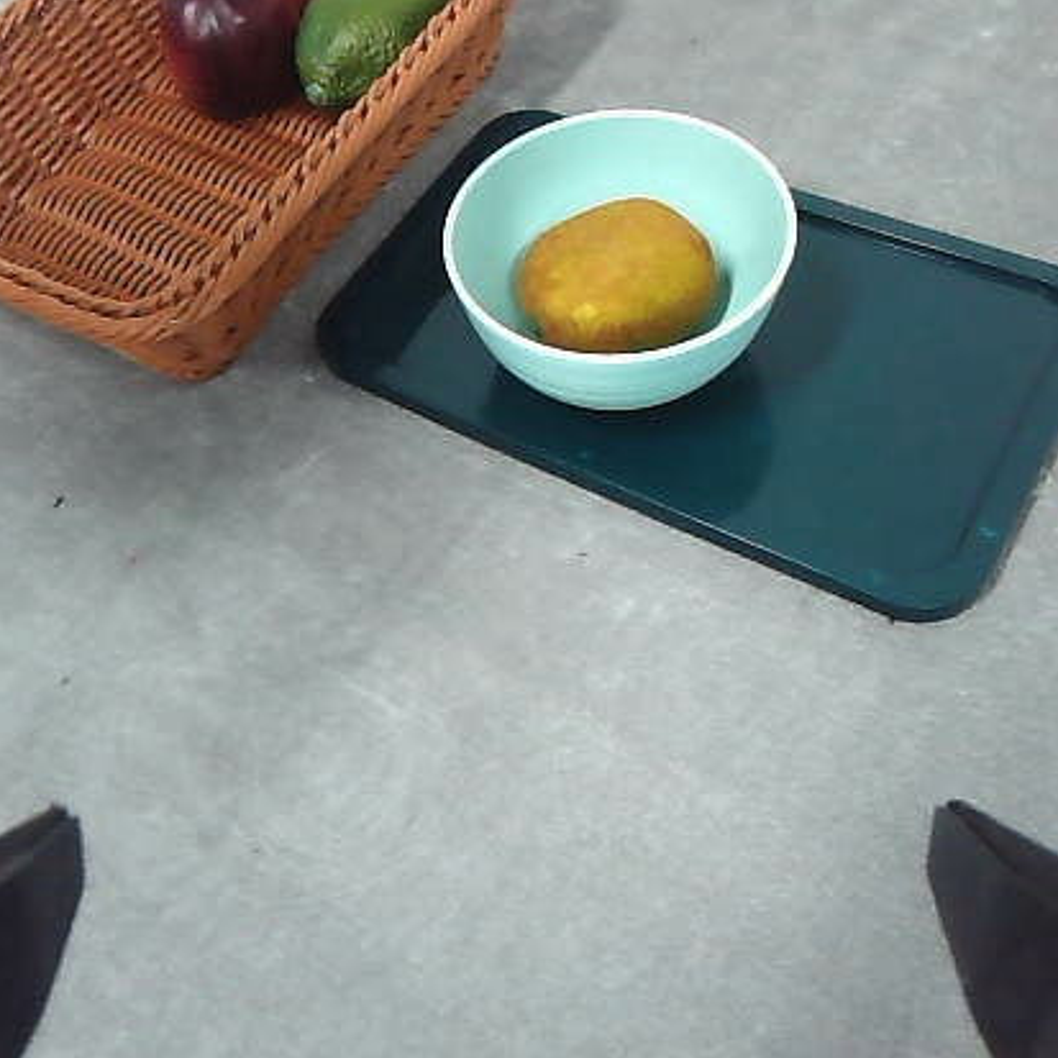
Q: For my lab report, what is the width of the bowl? (in meters) Leave out the unit.
A: 0.116
Q: Please tell me the depth of the dark red-purple fruit at pixel (229, 26) as seen from the camera. (in meters) Leave out the unit.
A: 0.476
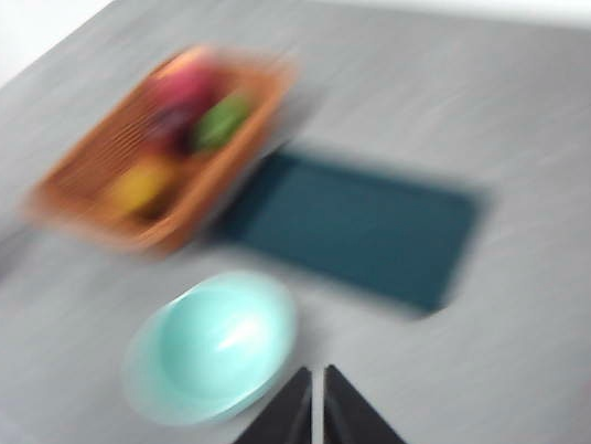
Q: Please tell me the depth of the bowl as seen from the camera. (in meters) Leave out the unit.
A: 0.460
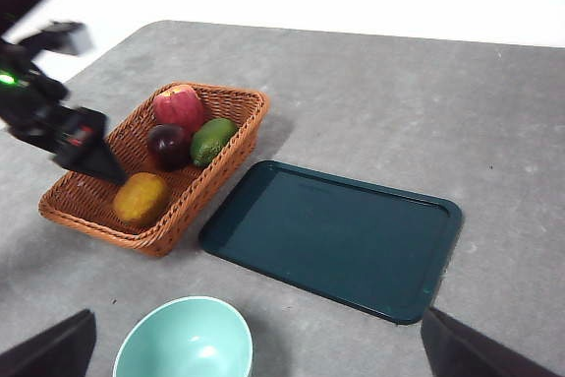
Q: Please tell me the depth of the flat dark tray as seen from the camera. (in meters) Leave out the unit.
A: 0.489
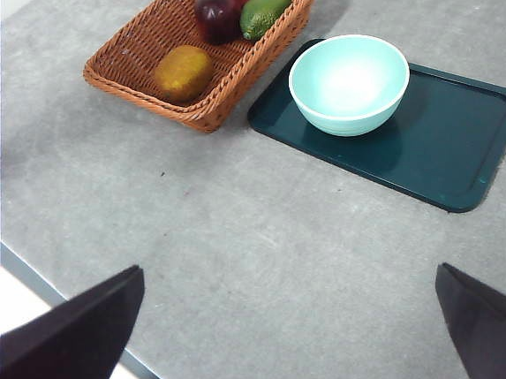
Q: Please tell me the depth of the teal bowl as seen from the camera. (in meters) Leave out the unit.
A: 0.452
